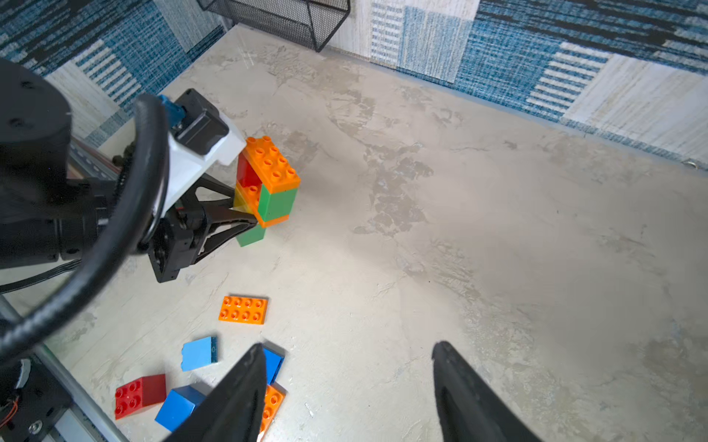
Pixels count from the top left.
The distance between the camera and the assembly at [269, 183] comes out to 24.0 cm.
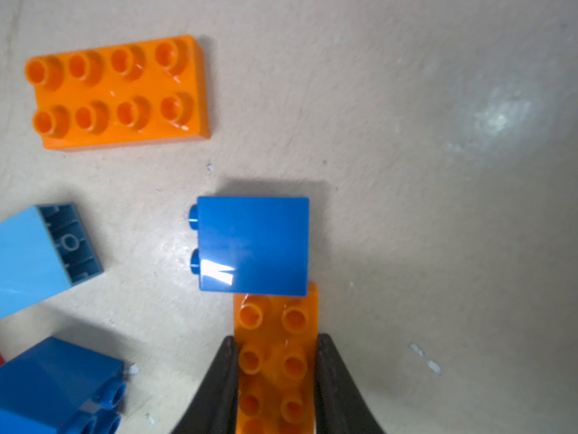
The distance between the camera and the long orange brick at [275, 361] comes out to 8.9 cm.
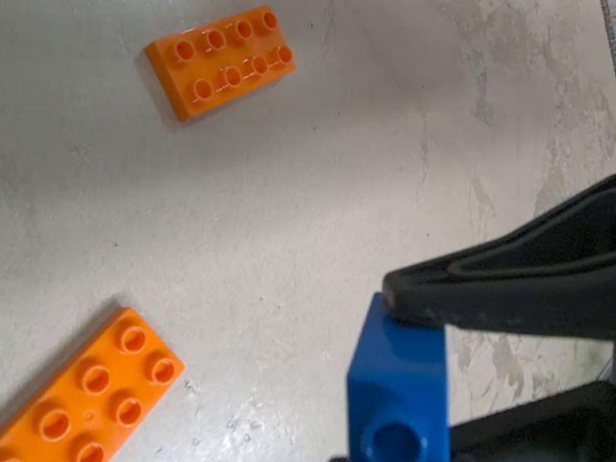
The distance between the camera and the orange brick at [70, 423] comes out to 19.7 cm.
